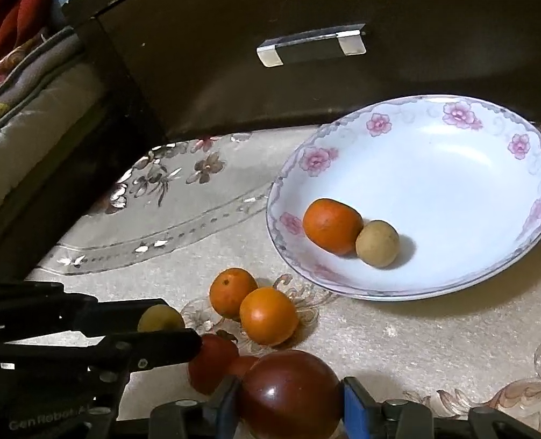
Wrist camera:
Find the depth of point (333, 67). The camera is 12.4 inches from point (333, 67).
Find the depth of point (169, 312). The camera is 8.0 inches from point (169, 312).
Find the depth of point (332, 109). The camera is 13.6 inches from point (332, 109).
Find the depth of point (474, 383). The camera is 6.1 inches from point (474, 383).
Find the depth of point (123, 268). The camera is 13.2 inches from point (123, 268).
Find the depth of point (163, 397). The camera is 8.8 inches from point (163, 397).
